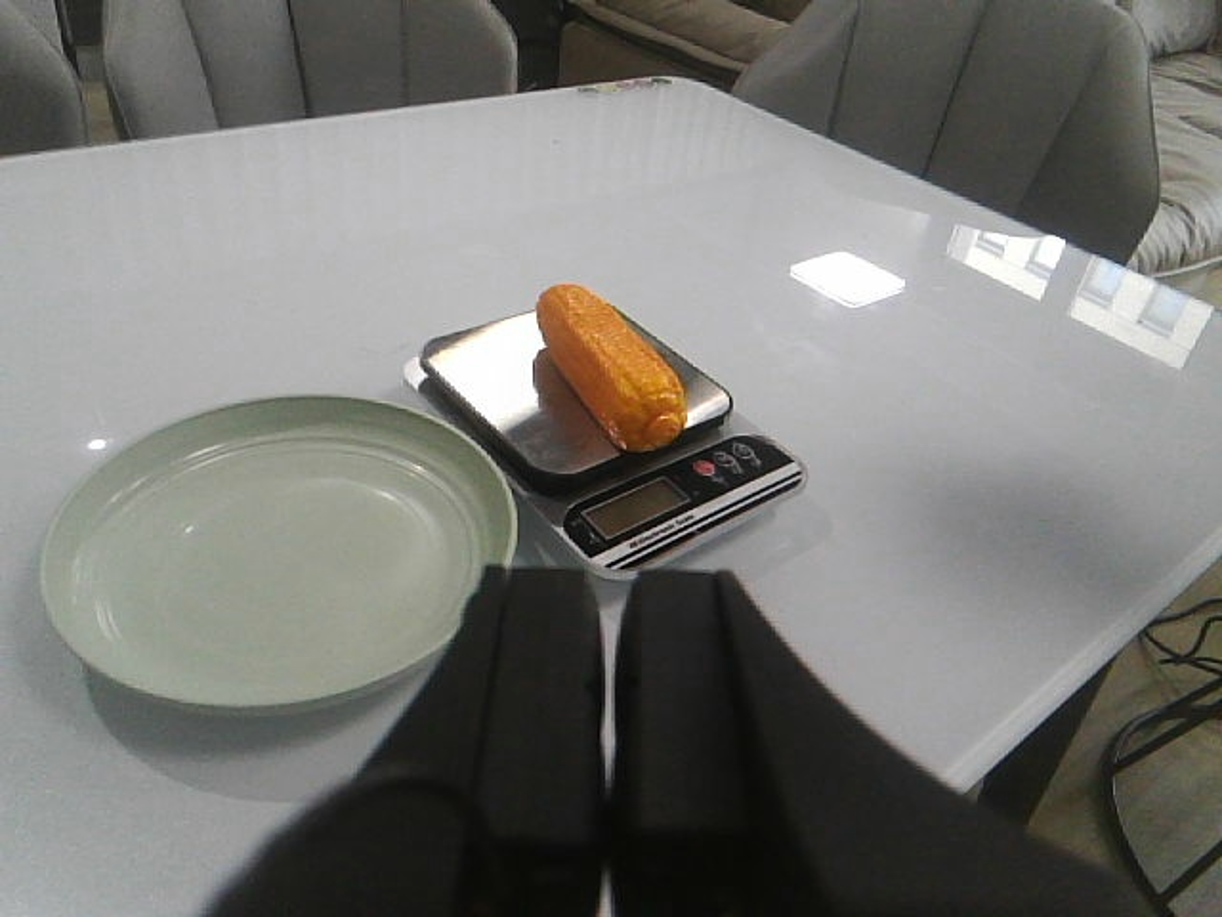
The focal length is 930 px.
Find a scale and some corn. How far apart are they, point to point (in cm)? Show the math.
Scale: at (625, 511), depth ~ 45.9 cm
Corn: at (613, 367), depth ~ 46.9 cm
Gap in the image plane ~ 7.1 cm
Depth gap = 46.9 - 45.9 = 1.0 cm
Distance = sqrt(gap in the image plane**2 + depth gap**2) = sqrt(7.1**2 + 1.0**2) = 7.2 cm
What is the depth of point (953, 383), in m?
0.642
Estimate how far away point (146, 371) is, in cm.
55.4
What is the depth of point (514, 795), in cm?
7.5
